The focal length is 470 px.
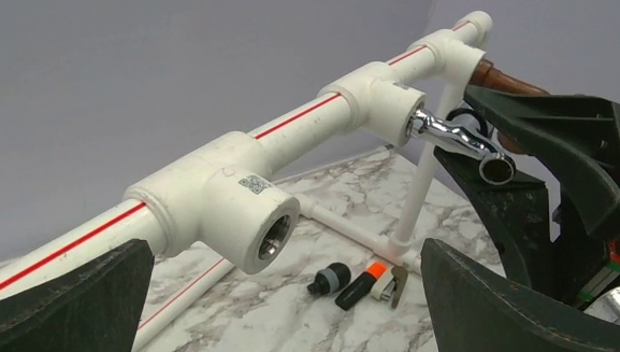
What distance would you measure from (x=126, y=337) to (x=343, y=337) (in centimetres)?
52.0

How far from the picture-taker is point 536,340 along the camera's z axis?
2.99 inches

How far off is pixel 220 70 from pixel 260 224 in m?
0.547

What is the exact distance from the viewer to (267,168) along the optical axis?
0.215 m

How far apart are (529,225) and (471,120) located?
73 mm

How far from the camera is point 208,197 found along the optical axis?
0.185 meters

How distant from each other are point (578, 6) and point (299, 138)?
667 millimetres

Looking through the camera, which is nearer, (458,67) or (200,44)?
(458,67)

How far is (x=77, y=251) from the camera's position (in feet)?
0.525

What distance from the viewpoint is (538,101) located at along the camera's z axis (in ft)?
0.887

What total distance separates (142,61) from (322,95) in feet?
1.334

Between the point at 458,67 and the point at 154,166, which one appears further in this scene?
the point at 154,166

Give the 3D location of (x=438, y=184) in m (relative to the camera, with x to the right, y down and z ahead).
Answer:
(0.263, 0.018, 0.953)

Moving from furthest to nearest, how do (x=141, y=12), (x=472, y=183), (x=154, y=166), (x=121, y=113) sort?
(x=154, y=166)
(x=121, y=113)
(x=141, y=12)
(x=472, y=183)

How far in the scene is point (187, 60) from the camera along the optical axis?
0.647 meters

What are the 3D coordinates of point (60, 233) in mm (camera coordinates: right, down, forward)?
(-364, 83, 671)

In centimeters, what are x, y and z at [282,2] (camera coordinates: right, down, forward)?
(-4.1, -25.4, 69.0)

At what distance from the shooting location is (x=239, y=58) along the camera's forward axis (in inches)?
27.41

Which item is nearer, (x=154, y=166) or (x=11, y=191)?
(x=11, y=191)

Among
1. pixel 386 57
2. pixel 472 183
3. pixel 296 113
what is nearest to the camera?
pixel 296 113

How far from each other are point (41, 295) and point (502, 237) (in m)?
0.236

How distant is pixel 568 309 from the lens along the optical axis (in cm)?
8.8

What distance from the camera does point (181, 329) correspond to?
0.582 m
